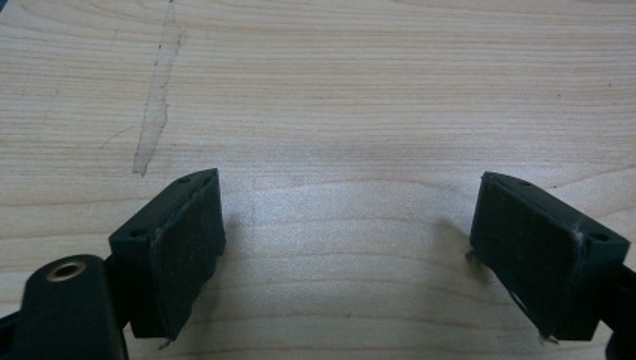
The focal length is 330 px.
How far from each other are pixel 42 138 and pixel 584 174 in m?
0.265

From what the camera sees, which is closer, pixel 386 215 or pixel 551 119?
pixel 386 215

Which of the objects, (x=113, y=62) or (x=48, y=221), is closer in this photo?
(x=48, y=221)

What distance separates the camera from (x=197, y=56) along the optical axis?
0.184 metres

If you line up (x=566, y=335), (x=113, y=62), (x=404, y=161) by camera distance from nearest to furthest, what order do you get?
1. (x=566, y=335)
2. (x=404, y=161)
3. (x=113, y=62)

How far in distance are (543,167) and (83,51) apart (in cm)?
25.5

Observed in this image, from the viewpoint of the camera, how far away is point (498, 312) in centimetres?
12.8

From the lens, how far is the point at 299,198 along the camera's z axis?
0.485 feet

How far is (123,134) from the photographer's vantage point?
16.1cm

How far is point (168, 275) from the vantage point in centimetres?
7.2

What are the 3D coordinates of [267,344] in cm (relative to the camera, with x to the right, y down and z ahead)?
(-1.9, 6.2, 12.3)

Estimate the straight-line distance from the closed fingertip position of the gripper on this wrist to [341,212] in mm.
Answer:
33

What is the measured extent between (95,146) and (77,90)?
40mm

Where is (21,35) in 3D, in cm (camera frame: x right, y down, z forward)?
(-17.4, -8.5, 19.0)

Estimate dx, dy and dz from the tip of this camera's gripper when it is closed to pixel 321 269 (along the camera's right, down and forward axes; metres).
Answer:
(-0.008, 0.029, 0.021)

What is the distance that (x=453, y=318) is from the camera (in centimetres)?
12.7

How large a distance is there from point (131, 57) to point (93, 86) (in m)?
0.026

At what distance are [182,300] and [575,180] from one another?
17.5 centimetres

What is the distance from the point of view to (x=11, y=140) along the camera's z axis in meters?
0.159

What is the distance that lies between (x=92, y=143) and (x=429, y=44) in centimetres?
19.0

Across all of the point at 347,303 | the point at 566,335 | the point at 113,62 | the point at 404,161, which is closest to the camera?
the point at 566,335

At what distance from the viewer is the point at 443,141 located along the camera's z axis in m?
0.162

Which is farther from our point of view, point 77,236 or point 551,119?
point 551,119

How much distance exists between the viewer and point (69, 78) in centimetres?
17.6

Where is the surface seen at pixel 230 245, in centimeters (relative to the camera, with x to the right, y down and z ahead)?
(-3.7, 2.8, 13.9)

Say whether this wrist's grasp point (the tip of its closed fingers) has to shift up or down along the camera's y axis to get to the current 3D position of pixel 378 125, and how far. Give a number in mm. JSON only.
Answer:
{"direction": "up", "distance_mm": 35}

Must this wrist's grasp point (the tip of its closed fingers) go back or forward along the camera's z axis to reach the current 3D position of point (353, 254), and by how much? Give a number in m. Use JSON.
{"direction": "forward", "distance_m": 0.024}
